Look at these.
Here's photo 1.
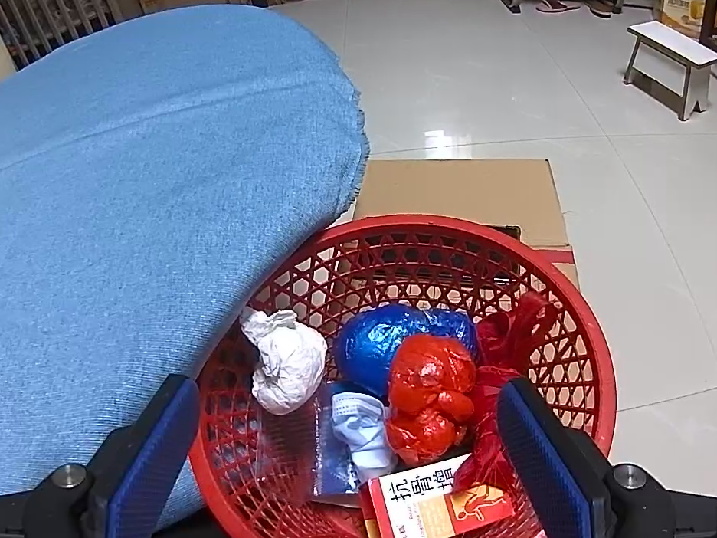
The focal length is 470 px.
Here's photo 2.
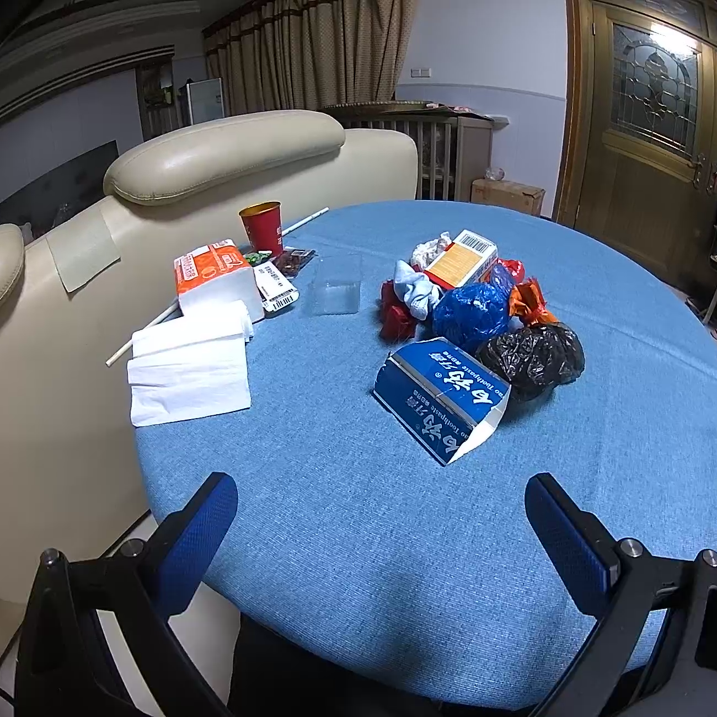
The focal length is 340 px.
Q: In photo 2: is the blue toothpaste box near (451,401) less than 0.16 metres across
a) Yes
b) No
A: a
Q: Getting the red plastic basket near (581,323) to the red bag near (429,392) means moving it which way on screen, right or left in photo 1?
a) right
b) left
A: b
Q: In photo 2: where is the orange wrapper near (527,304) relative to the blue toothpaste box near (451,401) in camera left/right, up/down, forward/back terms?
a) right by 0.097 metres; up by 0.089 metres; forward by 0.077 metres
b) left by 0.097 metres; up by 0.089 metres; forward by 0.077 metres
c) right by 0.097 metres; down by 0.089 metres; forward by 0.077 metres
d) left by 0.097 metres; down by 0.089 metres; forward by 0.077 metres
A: a
